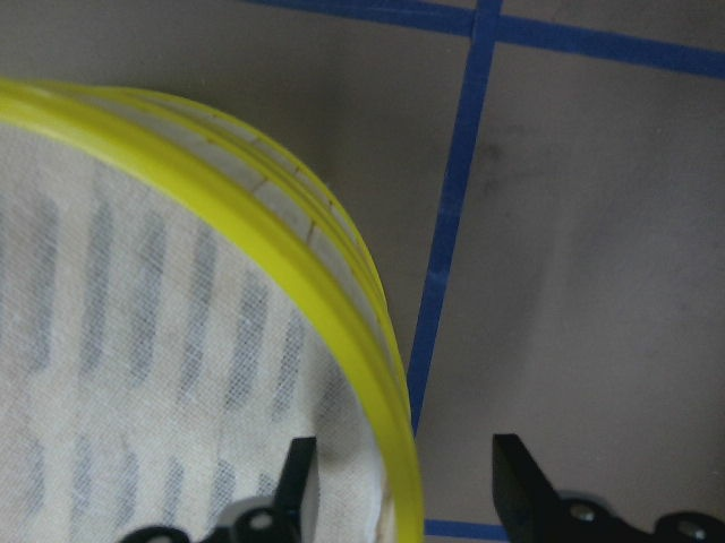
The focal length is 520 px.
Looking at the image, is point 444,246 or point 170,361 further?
point 444,246

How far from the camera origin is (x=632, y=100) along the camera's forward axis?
21.5 centimetres

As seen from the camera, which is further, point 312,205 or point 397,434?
point 312,205

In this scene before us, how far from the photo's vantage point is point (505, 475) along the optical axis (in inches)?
4.93

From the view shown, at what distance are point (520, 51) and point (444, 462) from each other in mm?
194

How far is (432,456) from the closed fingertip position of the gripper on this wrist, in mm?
111

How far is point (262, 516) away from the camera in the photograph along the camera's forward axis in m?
0.11

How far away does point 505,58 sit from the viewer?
0.686 ft

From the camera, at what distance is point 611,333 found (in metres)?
0.25

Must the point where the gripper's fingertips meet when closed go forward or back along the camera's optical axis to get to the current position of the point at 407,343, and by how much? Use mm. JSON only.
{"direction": "forward", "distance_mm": 84}

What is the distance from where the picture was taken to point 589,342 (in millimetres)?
247

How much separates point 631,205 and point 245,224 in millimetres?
188

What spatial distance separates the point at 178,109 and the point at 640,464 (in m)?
0.27

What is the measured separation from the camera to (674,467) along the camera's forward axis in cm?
27.0

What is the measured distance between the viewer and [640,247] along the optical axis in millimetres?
234

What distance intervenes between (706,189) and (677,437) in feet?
0.41

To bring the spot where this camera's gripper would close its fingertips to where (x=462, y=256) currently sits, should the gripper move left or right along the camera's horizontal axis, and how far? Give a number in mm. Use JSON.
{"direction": "right", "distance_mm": 31}

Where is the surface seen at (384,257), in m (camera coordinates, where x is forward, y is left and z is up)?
(0.231, -0.007, 0.005)

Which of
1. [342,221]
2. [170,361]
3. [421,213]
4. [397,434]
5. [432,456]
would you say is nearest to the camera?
[397,434]

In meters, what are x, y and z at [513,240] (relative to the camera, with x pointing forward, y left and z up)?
(0.231, -0.064, 0.012)

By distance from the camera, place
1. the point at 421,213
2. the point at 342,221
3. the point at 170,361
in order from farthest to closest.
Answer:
the point at 421,213
the point at 342,221
the point at 170,361

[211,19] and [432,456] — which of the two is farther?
[432,456]

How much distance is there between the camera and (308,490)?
125 millimetres

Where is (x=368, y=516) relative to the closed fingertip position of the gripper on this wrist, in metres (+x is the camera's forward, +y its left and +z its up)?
(-0.005, 0.011, -0.013)

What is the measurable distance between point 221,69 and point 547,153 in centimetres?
13.8

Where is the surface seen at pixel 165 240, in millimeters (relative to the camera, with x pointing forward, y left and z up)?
(140, 55, 7)

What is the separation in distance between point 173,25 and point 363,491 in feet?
0.60
